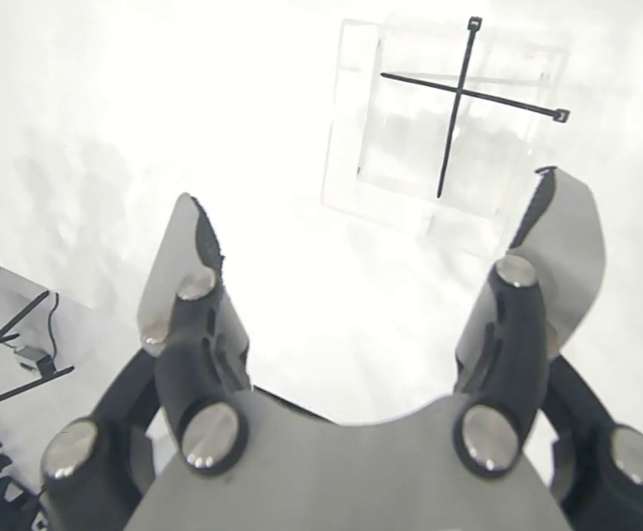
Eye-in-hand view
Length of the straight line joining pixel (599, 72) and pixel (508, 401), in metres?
It's about 0.156 m.
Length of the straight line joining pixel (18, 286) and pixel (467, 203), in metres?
It's about 2.905 m.
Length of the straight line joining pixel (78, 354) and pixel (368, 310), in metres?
It's about 2.657 m.
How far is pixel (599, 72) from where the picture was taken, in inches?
About 5.2 in from the camera.
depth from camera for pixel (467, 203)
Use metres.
About 0.191 m.
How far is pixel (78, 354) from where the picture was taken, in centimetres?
The camera is 245.1 cm from pixel (78, 354).
